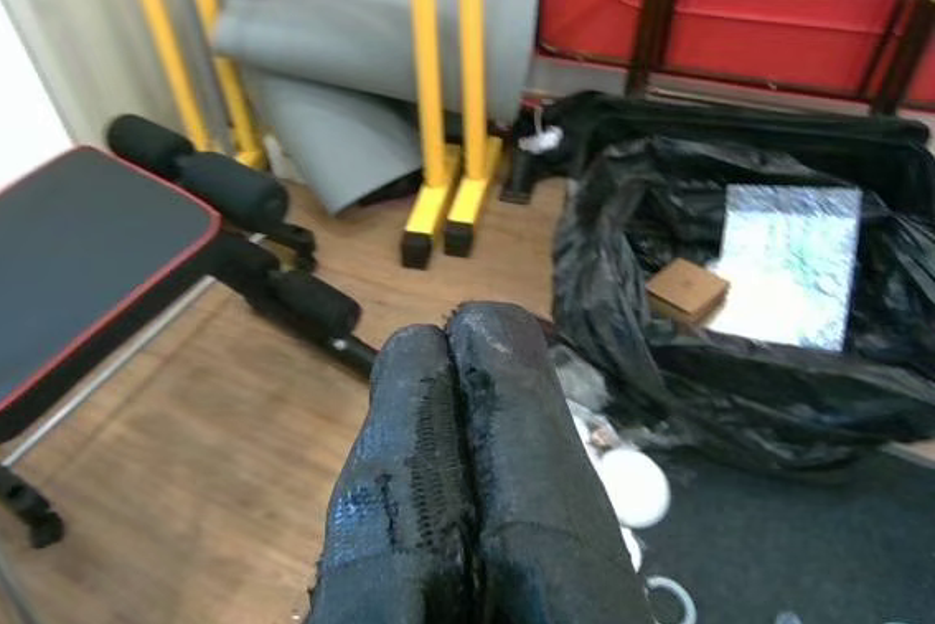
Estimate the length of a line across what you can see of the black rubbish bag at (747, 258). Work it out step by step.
Real size ≈ 44.6 cm
Edges: (739, 462), (753, 128)
Size in the image = √((753 - 739)² + (462 - 128)²) = 334 px
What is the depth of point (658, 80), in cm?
122.3
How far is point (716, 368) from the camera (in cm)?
78.5
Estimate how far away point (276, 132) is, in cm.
124.6
